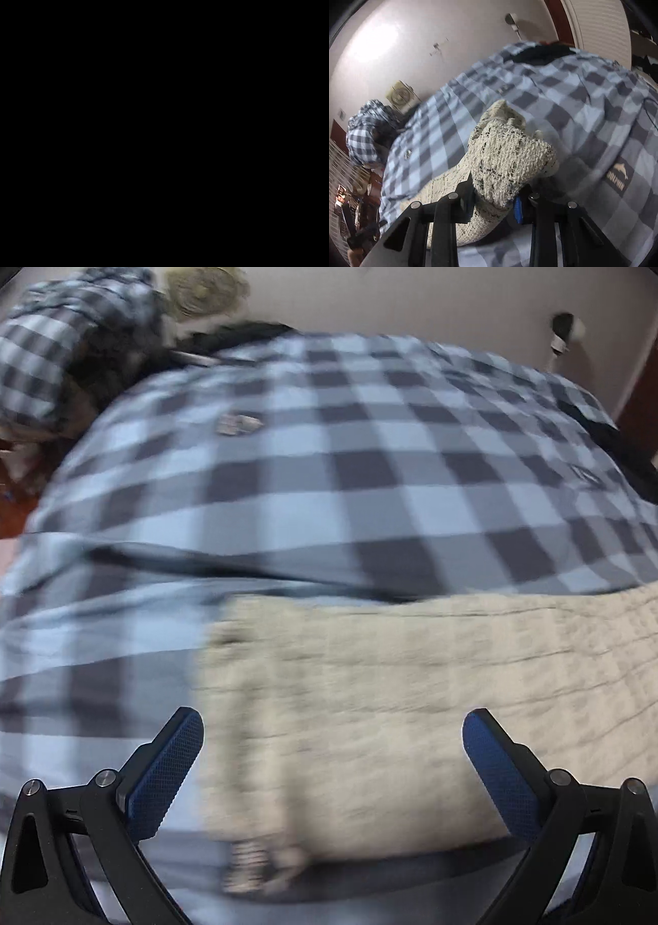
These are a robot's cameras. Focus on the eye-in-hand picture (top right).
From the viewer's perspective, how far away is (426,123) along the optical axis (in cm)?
72.7

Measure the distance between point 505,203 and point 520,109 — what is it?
0.373 metres

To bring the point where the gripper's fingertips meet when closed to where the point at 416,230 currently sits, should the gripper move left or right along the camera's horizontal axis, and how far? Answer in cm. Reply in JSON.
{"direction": "left", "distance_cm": 4.2}

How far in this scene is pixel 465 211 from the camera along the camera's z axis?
72 mm

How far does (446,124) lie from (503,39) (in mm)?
2094

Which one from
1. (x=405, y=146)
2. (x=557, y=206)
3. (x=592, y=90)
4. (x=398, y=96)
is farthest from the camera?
(x=398, y=96)

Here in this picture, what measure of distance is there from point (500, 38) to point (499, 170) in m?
2.422

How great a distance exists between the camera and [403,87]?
143.9 cm

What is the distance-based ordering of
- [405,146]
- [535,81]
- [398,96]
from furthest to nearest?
[398,96]
[405,146]
[535,81]

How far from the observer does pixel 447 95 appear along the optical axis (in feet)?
2.569

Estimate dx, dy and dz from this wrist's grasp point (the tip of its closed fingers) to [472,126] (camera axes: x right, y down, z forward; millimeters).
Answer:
(-84, -86, 349)

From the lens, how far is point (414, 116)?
0.883 meters

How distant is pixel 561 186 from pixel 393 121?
1.808 m

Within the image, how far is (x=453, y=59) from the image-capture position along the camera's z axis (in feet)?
5.677

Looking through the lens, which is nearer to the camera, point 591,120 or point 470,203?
point 470,203

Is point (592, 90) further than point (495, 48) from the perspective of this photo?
No

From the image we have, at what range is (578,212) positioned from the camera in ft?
0.179

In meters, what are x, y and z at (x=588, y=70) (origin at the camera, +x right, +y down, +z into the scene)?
(0.428, -0.317, 0.384)

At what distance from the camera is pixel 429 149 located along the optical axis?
1.754 feet

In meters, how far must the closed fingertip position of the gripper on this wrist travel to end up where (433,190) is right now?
0.227

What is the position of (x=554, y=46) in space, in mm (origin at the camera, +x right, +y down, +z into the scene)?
(403, -617, 591)

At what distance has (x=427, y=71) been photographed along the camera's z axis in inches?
65.82

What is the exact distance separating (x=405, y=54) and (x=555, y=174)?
240.7 centimetres

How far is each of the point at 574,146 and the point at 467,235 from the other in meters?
0.288

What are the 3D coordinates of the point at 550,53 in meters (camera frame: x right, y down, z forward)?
(0.330, -0.501, 0.556)

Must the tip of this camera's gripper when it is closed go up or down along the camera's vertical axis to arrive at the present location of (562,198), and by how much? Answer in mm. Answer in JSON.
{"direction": "down", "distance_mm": 83}
